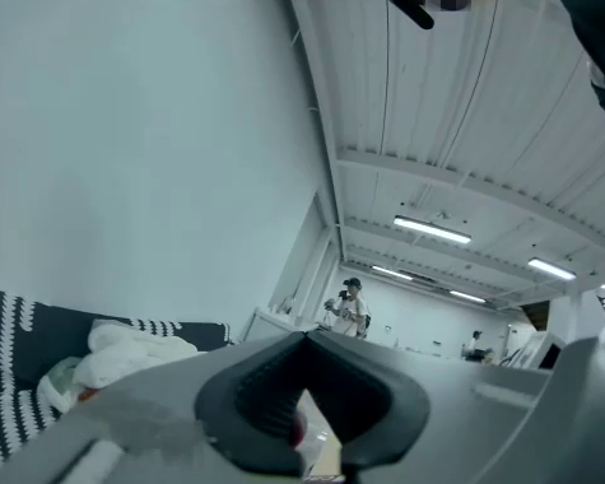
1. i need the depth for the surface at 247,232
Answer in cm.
132.8 cm
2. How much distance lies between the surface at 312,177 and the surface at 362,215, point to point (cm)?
168.2 cm
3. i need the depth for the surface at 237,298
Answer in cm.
140.8 cm
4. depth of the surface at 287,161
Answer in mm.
1559 mm
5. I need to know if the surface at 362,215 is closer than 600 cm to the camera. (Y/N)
Y
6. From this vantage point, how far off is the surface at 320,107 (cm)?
163.2 cm
